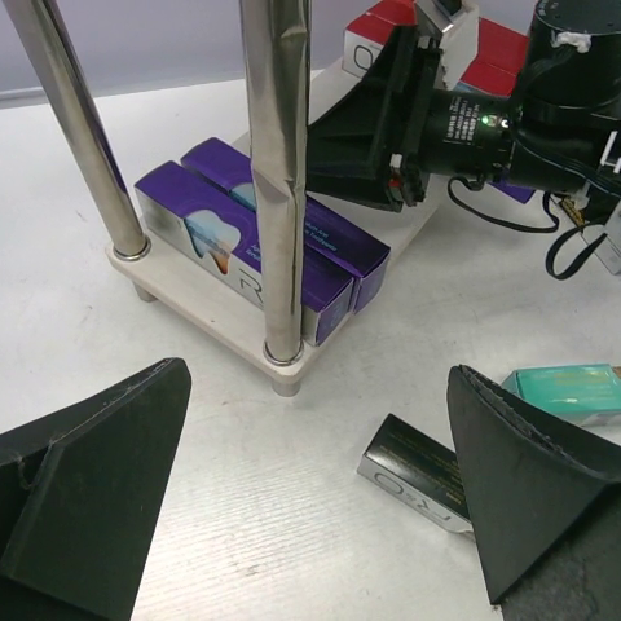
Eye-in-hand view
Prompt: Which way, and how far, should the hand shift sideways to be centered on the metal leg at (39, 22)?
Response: Left: 14.2 cm

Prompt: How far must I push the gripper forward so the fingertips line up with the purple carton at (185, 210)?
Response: ~21.9 cm

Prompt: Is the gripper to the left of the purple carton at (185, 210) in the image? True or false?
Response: False

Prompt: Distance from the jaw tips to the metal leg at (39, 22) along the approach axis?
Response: ~18.3 cm

